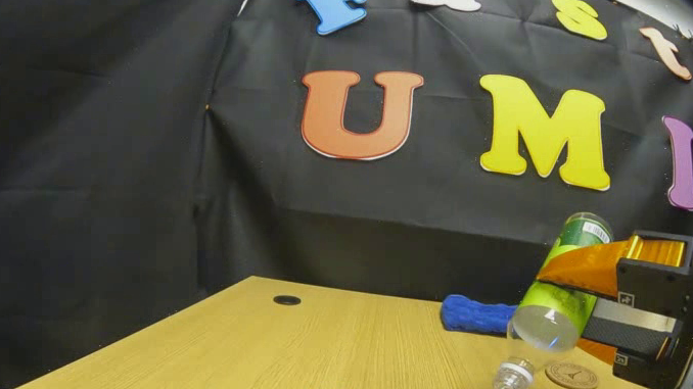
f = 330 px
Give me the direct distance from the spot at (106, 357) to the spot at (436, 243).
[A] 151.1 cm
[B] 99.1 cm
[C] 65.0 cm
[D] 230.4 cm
C
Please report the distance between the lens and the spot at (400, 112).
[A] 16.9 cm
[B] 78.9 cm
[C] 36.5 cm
B
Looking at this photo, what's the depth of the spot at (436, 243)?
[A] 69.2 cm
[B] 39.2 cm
A
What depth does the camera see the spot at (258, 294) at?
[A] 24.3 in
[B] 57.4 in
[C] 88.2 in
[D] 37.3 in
A
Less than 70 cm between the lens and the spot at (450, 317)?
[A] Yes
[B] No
A
